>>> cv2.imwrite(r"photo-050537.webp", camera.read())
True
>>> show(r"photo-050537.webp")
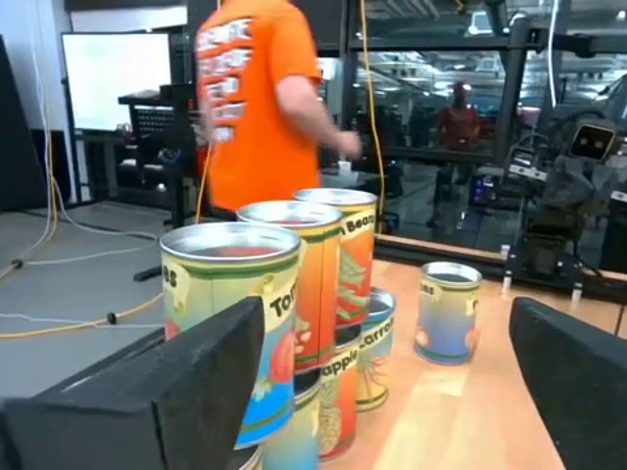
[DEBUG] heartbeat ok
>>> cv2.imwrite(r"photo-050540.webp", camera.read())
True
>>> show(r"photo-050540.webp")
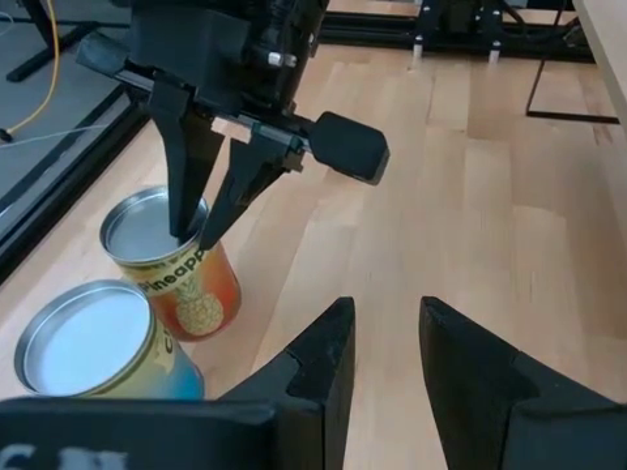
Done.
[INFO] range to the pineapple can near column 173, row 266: 26 cm
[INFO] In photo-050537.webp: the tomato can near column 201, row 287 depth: 19 cm
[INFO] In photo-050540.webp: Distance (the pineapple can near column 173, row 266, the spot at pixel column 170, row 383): 7 cm
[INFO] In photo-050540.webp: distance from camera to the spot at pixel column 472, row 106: 51 cm
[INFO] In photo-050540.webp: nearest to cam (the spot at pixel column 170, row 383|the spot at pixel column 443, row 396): the spot at pixel column 443, row 396
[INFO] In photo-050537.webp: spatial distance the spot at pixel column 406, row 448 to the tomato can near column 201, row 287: 25 cm
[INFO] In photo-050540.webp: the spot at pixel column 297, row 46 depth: 22 cm
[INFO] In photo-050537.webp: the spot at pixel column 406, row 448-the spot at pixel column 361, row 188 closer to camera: the spot at pixel column 406, row 448
